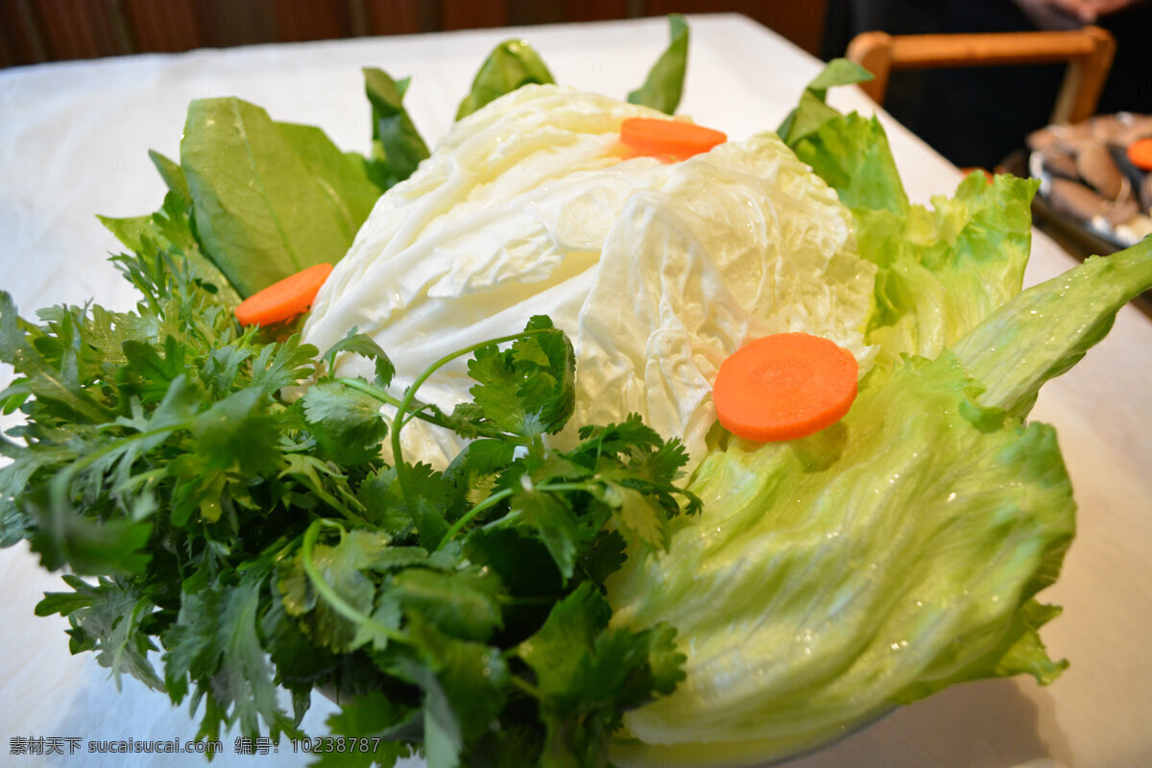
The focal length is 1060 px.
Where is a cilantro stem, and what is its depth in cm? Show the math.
Location: (413, 395)
Endpoints: (396, 480), (537, 328)
Apparent size = √((537 − 396)² + (480 − 328)²) = 207 px
Actual size ≈ 5.3 cm
Depth = focal length × actual size / apparent size = 1060 × 5.3 / 207 = 27.1 cm
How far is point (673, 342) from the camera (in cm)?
31.4
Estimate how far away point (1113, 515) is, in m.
0.386
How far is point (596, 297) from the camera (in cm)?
31.2
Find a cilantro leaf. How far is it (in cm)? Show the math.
Location: (526, 381)
Endpoints: (499, 427), (557, 330)
Apparent size = √((557 − 499)² + (427 − 330)²) = 113 px
Actual size ≈ 3.1 cm
Depth = focal length × actual size / apparent size = 1060 × 3.1 / 113 = 29.1 cm
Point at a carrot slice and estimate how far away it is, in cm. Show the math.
Location: (784, 387)
Endpoints: (713, 402), (857, 371)
Apparent size = √((857 − 713)² + (402 − 371)²) = 147 px
Actual size ≈ 4.2 cm
Depth = focal length × actual size / apparent size = 1060 × 4.2 / 147 = 30.3 cm
